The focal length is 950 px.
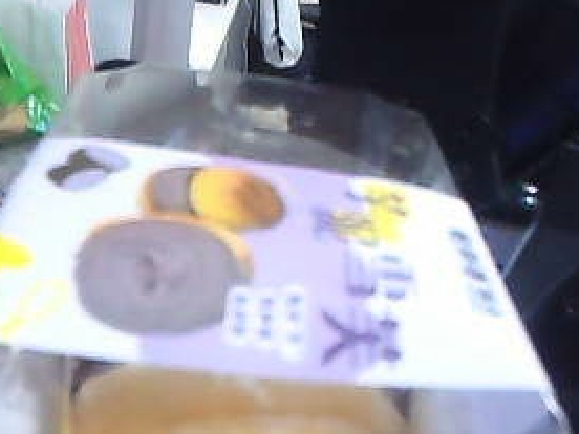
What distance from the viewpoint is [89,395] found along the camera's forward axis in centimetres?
8.0

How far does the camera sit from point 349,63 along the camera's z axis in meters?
0.240

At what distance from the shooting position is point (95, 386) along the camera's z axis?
3.16 inches

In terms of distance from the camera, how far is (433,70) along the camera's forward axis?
0.236 meters

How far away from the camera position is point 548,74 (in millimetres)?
263

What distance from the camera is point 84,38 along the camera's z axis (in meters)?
1.017

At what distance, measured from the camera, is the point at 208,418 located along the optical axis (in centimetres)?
7.9

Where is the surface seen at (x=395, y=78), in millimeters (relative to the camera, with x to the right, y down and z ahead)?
(27, -35, 239)

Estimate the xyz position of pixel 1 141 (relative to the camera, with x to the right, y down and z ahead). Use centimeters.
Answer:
(-28.8, -7.6, 96.1)

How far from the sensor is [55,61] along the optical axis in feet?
3.210

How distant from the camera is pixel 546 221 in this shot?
216mm
